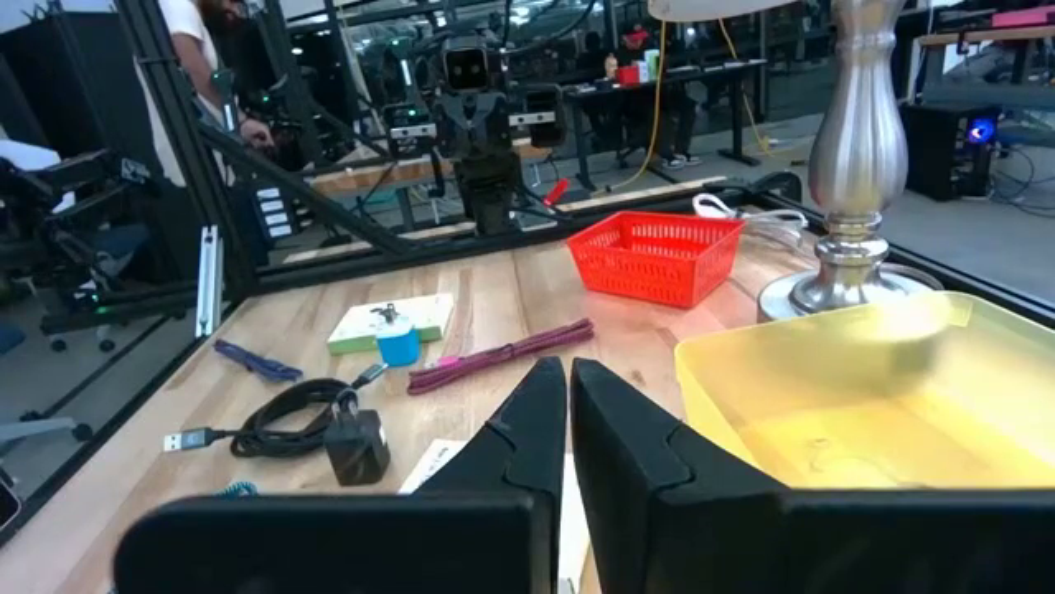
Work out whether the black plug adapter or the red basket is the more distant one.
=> red basket
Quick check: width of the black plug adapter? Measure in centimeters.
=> 3.7
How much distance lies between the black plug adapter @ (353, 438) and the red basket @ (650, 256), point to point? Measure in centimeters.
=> 30.4
